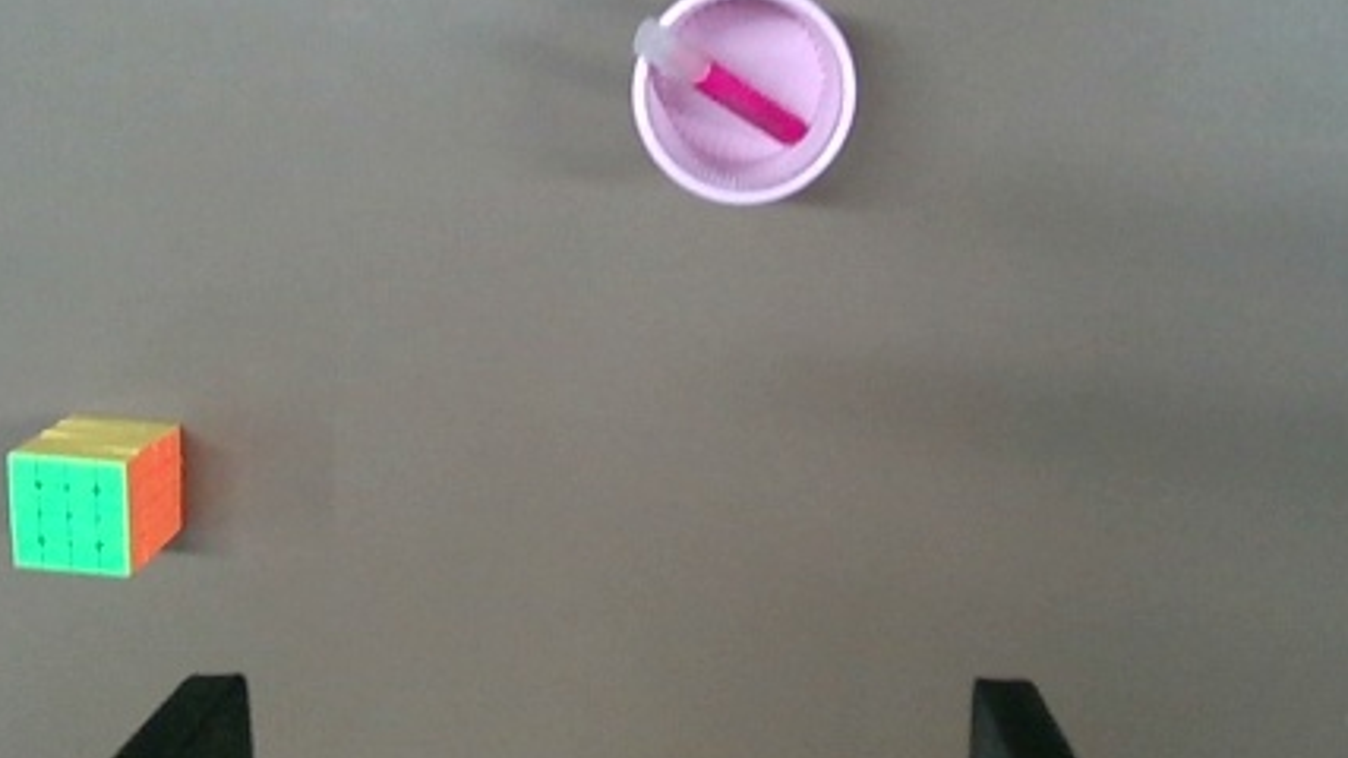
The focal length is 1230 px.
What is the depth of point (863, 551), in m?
0.640
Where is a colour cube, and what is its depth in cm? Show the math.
Location: (93, 491)
Opposite edges: (94, 418), (94, 573)
Size in the image = 573 - 418 = 155 px
Real size ≈ 7.9 cm
Distance from the camera = focal length × real size / size in the image = 1230 × 7.9 / 155 = 62.7 cm
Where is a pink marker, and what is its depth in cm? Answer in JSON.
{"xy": [661, 48], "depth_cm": 48.1}
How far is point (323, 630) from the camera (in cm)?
66.3
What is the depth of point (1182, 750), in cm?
65.6
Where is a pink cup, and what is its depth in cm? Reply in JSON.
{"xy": [759, 26], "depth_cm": 57.4}
